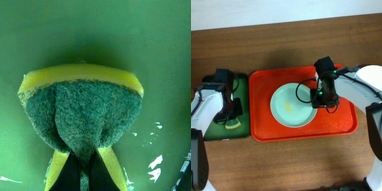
Prompt: From the viewpoint of this shot, is the sponge near x=81, y=108 under 0.04 metres away?
Response: no

Prompt: The spot at pixel x=173, y=120 is how far from the camera, in m?
Response: approximately 0.102 metres

Prompt: What's the distance to the spot at pixel x=129, y=70 from the camera position, in m?
Response: approximately 0.091 metres

Prompt: Guess how far the spot at pixel x=143, y=149 is from the lens. Give it in m.
Response: approximately 0.109 metres

Prompt: Which lies at a shorter distance from the camera: the spot at pixel x=43, y=99 or the spot at pixel x=154, y=123?
Response: the spot at pixel x=43, y=99

